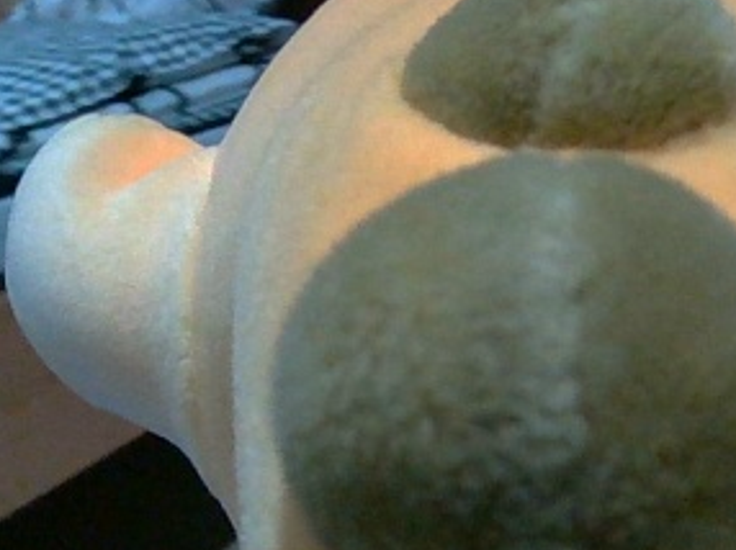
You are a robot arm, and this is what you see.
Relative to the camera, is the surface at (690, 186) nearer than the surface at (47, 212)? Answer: Yes.
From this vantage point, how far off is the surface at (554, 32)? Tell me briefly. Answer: In this image, the depth of the surface at (554, 32) is roughly 6.2 centimeters.
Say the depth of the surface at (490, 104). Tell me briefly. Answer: The distance between the lens and the surface at (490, 104) is 6.3 centimeters.
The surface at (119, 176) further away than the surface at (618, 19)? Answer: Yes.
